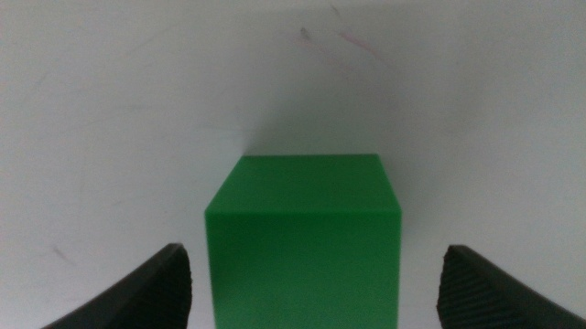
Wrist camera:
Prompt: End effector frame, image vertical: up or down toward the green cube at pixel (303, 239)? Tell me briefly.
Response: The gripper should go up.

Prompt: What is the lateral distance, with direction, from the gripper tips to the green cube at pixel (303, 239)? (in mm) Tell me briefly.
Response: 4 mm left, approximately.

